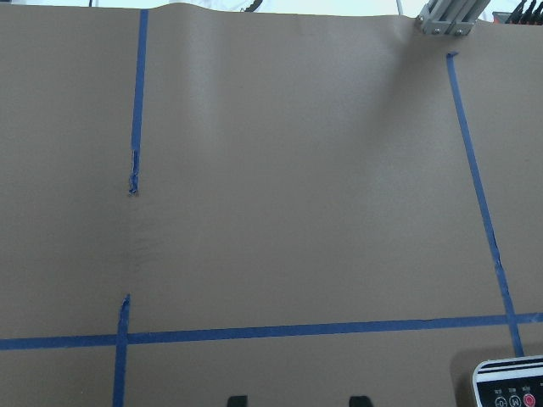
How far from the camera would you say pixel 325,264 is (mm)?
417 mm
distance camera pixel 90,248
Answer in mm.
396 mm
Okay, how far behind pixel 241,142 does pixel 480,36 sit (mm)?
90 mm
Pixel 369,378: more than 200 mm from the lens or not? (Y/N)
Y
Distance of pixel 164,277 from the lens (mm)?
395 mm
From pixel 241,142, how far is pixel 480,36 (mm)?
372 mm
